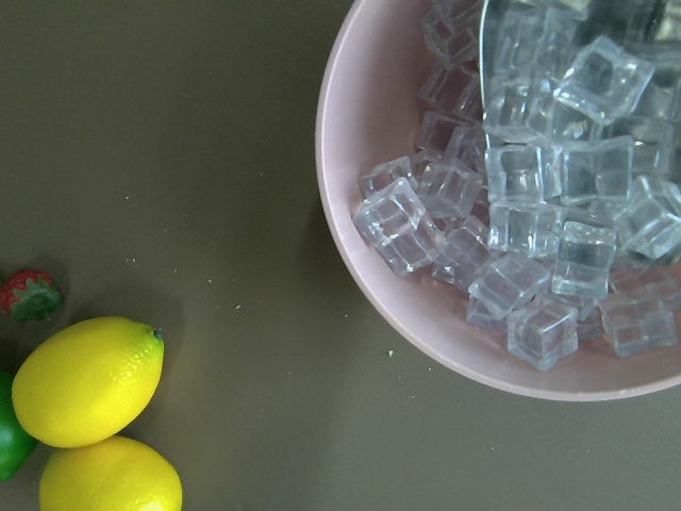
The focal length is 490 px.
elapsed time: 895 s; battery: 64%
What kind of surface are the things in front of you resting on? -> They are on a plain, dark grayish-brown surface with a few small specks on it.
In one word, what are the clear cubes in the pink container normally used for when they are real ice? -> Cooling
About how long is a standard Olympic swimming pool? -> A standard Olympic swimming pool is 50 meters long.
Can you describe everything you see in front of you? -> I see a pink bowl holding lots of clear cubes that look like ice, with a shiny, see-through or metallic item holding more cubes on the right. On the left there are two yellow lemons, part of a green fruit and a small red item with a green top that looks like a strawberry. They are all on a dark grayish-brown surface.
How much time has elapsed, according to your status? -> 895 seconds
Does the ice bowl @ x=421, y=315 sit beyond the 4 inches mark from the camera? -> Yes.
